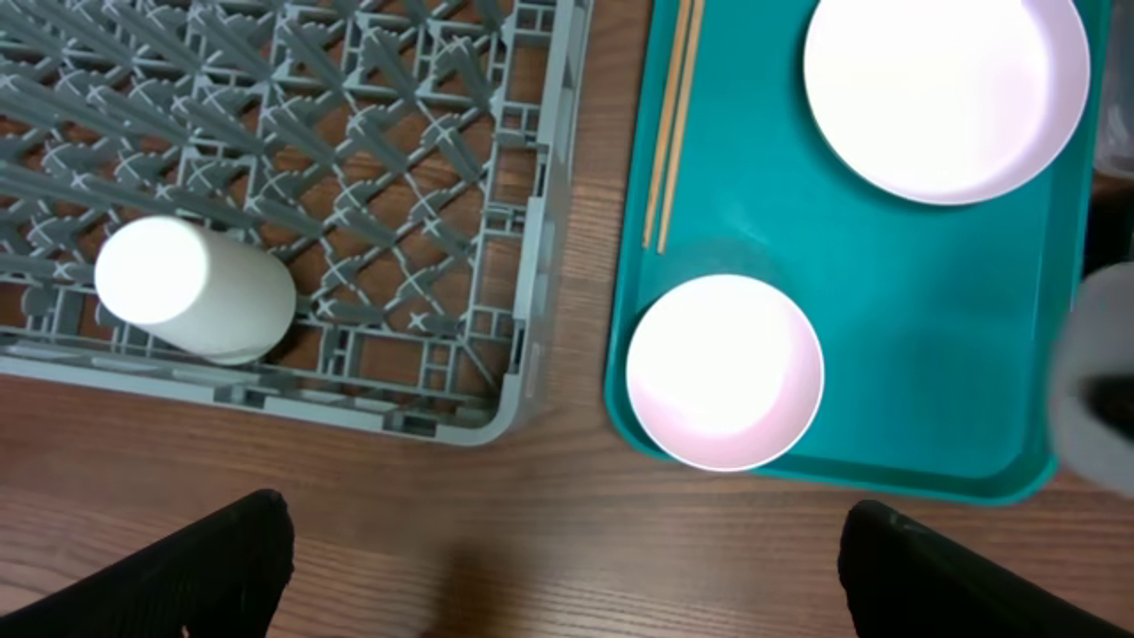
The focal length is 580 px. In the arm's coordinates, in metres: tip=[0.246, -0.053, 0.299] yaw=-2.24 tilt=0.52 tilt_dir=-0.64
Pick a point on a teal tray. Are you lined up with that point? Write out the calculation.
Teal tray: at (886, 355)
Where the gripper would land: (574, 395)
Gap right in the image: about 0.214 m
Gap up in the image: about 0.030 m
Image right, in the arm's axes = (cos(yaw), sin(yaw)) = (cos(-2.24), sin(-2.24)) = (-0.620, -0.784)
Image up, in the arm's axes = (-sin(yaw), cos(yaw)) = (0.784, -0.620)
Move = gap right * image right + gap up * image up = 0.214 * (-0.620, -0.784) + 0.030 * (0.784, -0.620) = (-0.109, -0.186) m
New position = tip + move = (0.246, -0.053) + (-0.109, -0.186) = (0.137, -0.239) m
Distance to move = sqrt((-0.109)^2 + (-0.186)^2) = 0.216 m
Lined up (within 0.02 m)? 0.216 >= 0.02, so no
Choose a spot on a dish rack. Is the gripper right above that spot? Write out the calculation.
Dish rack: at (541, 266)
Where the gripper would land: (574, 395)
Gap right in the image: about -0.019 m
Gap up in the image: about 0.078 m
Image right, in the arm's axes = (cos(yaw), sin(yaw)) = (cos(-2.24), sin(-2.24)) = (-0.620, -0.784)
Image up, in the arm's axes = (-sin(yaw), cos(yaw)) = (0.784, -0.620)
Move = gap right * image right + gap up * image up = -0.019 * (-0.620, -0.784) + 0.078 * (0.784, -0.620) = (0.073, -0.033) m
New position = tip + move = (0.246, -0.053) + (0.073, -0.033) = (0.319, -0.086) m
Distance to move = sqrt(0.073^2 + (-0.033)^2) = 0.080 m
Lined up (within 0.02 m)? 0.080 >= 0.02, so no
